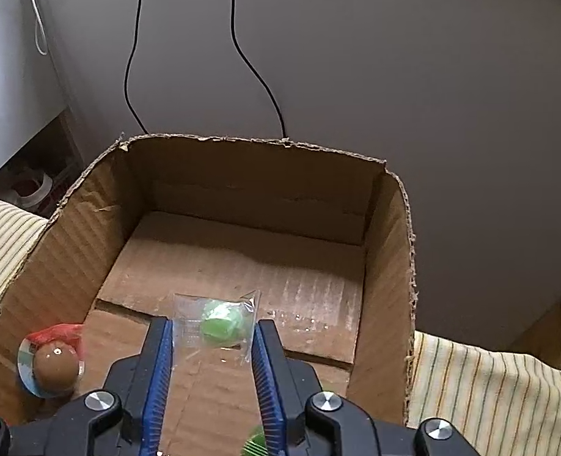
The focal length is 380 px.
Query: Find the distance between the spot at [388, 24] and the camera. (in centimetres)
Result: 34.9 centimetres.
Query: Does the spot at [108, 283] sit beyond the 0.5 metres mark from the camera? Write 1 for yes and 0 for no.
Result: 0
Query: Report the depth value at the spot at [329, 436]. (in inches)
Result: 2.8 inches.
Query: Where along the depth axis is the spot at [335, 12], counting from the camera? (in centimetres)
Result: 35.8 centimetres.
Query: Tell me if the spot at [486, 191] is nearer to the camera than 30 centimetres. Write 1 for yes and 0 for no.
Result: 0
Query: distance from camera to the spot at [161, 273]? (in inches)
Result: 8.5 inches.
